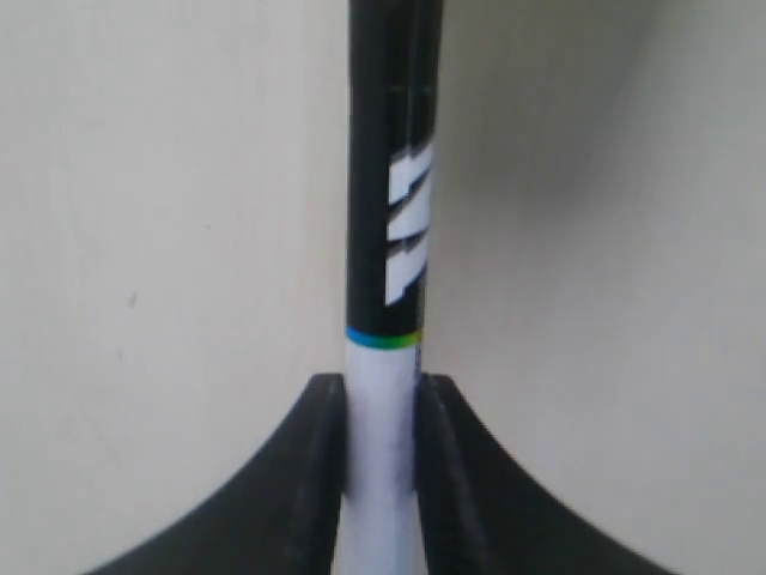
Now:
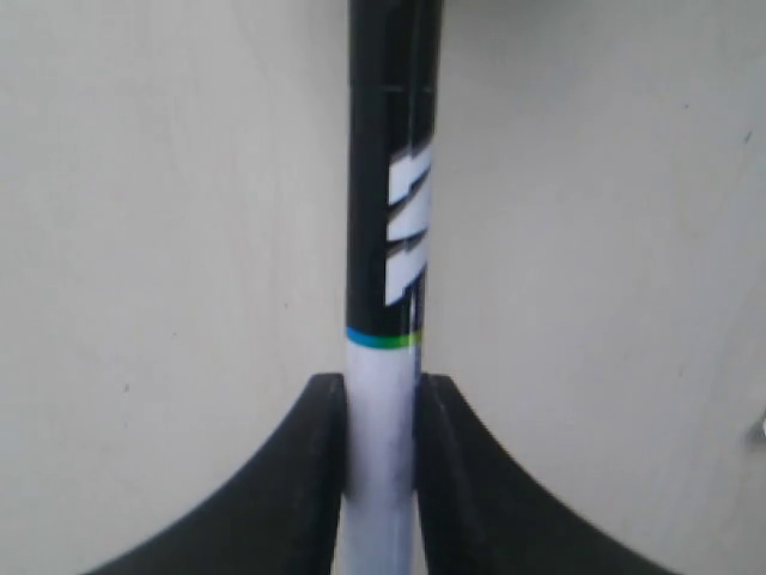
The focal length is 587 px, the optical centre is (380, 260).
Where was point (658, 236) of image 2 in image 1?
out of view
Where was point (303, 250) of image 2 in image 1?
hidden
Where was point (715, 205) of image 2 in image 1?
out of view
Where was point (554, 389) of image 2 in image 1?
[706, 355]
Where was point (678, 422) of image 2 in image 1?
out of view
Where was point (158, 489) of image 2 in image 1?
[143, 454]
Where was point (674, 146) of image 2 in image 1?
out of view
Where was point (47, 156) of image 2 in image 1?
out of view
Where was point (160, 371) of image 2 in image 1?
[178, 273]
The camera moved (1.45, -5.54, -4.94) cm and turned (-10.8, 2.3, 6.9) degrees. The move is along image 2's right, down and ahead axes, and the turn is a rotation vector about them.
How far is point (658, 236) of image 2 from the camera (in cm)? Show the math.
In image 1: out of view, so can't triangulate
Depth ≈ 16.5 cm
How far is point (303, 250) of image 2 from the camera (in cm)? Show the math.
In image 1: hidden, so can't triangulate
Depth ≈ 17.2 cm
